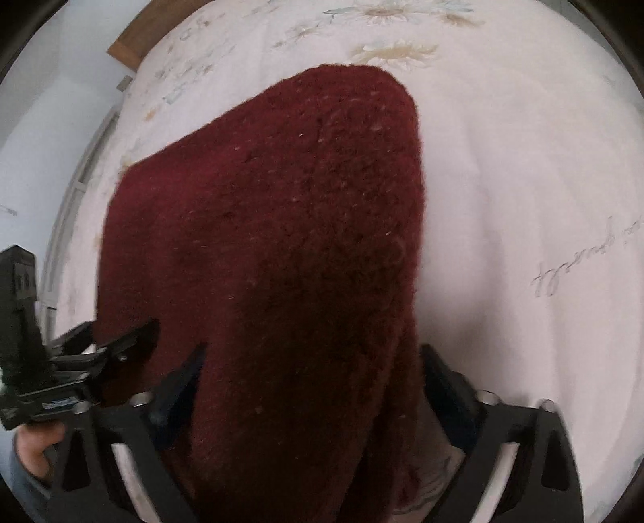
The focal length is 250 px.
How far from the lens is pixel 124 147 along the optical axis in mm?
441

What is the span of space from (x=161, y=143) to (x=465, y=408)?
440 mm

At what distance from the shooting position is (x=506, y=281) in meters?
0.089

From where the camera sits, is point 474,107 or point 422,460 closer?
point 422,460

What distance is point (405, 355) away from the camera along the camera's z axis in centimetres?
9.0

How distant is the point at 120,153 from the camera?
1.464ft

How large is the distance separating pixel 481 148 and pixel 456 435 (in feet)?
0.459

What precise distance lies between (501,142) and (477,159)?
0.077ft

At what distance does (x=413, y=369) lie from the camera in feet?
0.290

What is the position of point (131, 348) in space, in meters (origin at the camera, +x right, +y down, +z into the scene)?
(-0.123, 0.049, 0.125)

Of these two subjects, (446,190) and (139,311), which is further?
(139,311)

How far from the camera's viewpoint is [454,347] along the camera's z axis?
0.093 metres

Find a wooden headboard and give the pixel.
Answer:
(133,48)

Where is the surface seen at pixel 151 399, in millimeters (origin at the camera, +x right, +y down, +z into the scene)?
(-62, 46, 68)

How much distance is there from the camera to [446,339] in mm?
96

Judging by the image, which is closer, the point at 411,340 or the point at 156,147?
the point at 411,340

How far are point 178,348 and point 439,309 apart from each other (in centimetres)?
14.2

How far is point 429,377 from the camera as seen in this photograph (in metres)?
0.087
